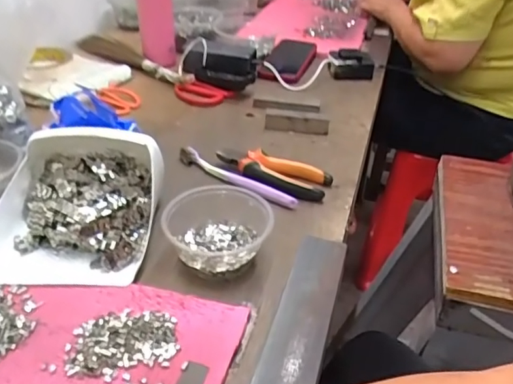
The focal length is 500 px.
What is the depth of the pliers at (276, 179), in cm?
63.1
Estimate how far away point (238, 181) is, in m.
0.619
